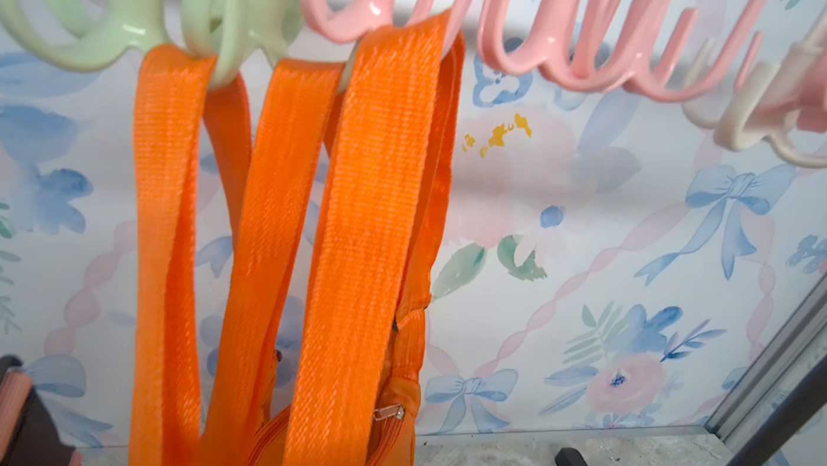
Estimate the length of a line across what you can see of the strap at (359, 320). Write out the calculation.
Actual size ≈ 2.4 cm
Edge pixels: (307, 311), (391, 326)
Apparent size = sqrt((391 - 307)^2 + (326 - 311)^2) = 85 px
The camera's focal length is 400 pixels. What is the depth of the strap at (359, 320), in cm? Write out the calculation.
Depth = focal length * actual size / apparent size = 400 * 2.4 / 85 = 11.3 cm
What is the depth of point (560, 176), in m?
0.442
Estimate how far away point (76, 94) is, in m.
0.324
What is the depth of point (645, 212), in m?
0.482
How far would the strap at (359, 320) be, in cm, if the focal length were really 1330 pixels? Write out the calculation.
Depth = focal length * actual size / apparent size = 1330 * 2.4 / 85 = 37.6 cm
